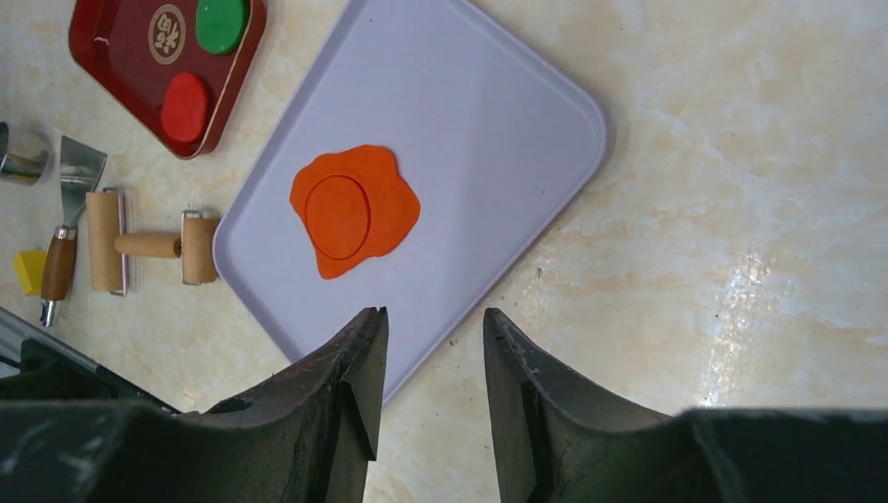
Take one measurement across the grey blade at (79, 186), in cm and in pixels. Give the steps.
Real span: about 8.9 cm
Endpoints: (76, 221), (84, 145)
Span in the image = sqrt((84 - 76)^2 + (221 - 145)^2) = 76 px
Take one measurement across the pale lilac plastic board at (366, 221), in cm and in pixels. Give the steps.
Real span: about 31.1 cm
Endpoints: (274, 340), (512, 35)
Span in the image = sqrt((512 - 274)^2 + (340 - 35)^2) = 387 px
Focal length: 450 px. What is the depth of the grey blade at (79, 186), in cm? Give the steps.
Distance = focal length * real span / span in the image = 450 * 8.9 / 76 = 52.7 cm
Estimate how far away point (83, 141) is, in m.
0.51
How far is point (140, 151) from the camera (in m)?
0.47
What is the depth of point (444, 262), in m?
0.33
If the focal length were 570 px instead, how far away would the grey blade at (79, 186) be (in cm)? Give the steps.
Distance = focal length * real span / span in the image = 570 * 8.9 / 76 = 66.8 cm
